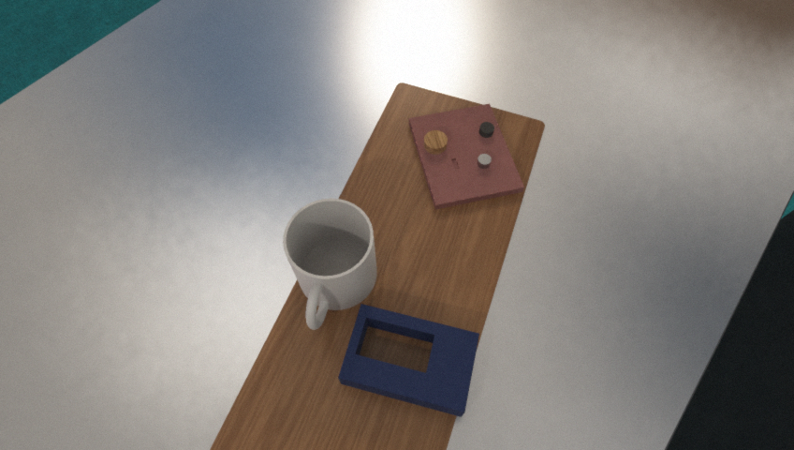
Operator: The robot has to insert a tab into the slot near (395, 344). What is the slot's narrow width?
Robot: 3.9 cm
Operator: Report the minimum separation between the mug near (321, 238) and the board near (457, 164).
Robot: 9.7 cm
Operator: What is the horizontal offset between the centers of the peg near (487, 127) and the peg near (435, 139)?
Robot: 7.1 cm
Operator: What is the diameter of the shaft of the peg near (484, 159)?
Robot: 1.7 cm
